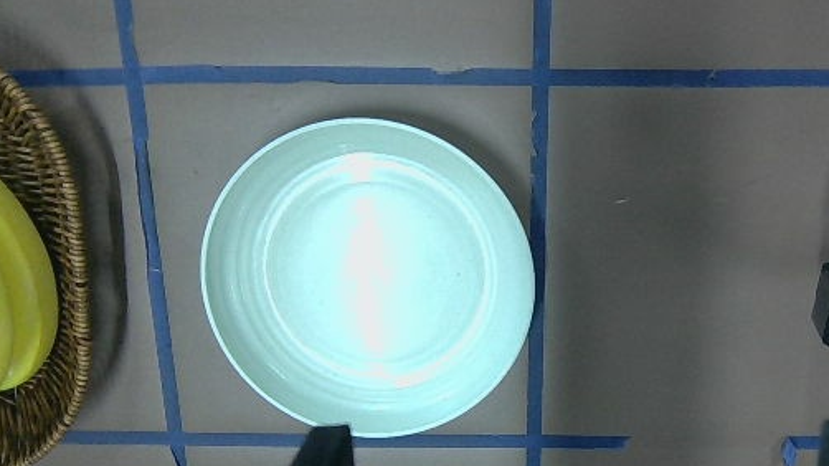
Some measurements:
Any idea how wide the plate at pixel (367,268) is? roughly 19.6cm
